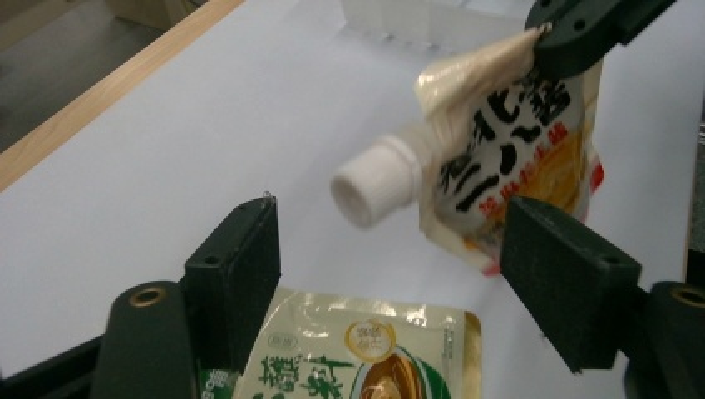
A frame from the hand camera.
Q1. Report the depth value at the white screw cap near (374, 188). (in cm) Tell me briefly.
A1. Approximately 8.7 cm.

Q2. Guess how far pixel (107, 37) is from the lens. (in cm) Tell me briefly.
A2. Estimated at 165.7 cm.

Q3. Depth estimate for pixel (221, 102), please. (in cm) Tell me briefly.
A3. Depth: 35.6 cm.

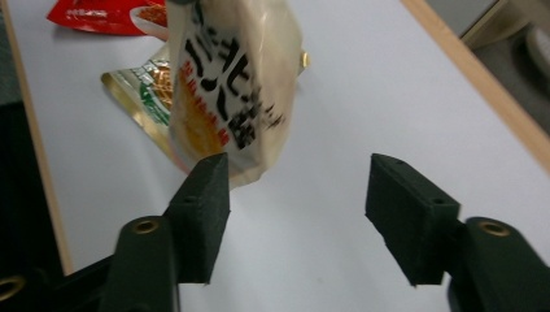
Q4. Report the depth value at the gold packet near (145, 91). (in cm) Tell me briefly.
A4. Approximately 26.3 cm.

Q5. Guess how far pixel (422, 258) is from the lens. (in cm) Tell me briefly.
A5. Estimated at 7.3 cm.

Q6. Depth estimate for pixel (84, 17), please. (in cm) Tell me briefly.
A6. Depth: 28.5 cm.

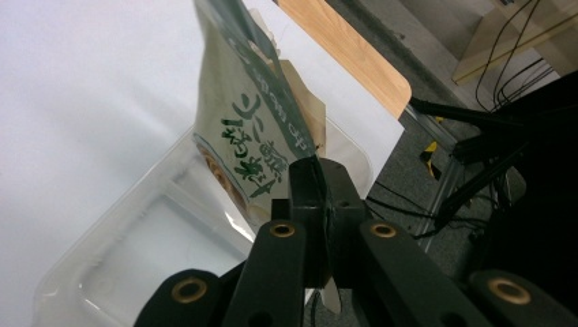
Q7. Report the depth value at the tub near (102, 271). (in cm) Tell me briefly.
A7. Approximately 24.0 cm.

Q8. Guess how far pixel (26, 27) is from the lens. (in cm) Tell me briefly.
A8. Estimated at 26.4 cm.

Q9. Depth estimate for pixel (59, 180), please. (in cm) Tell me briefly.
A9. Depth: 24.5 cm.

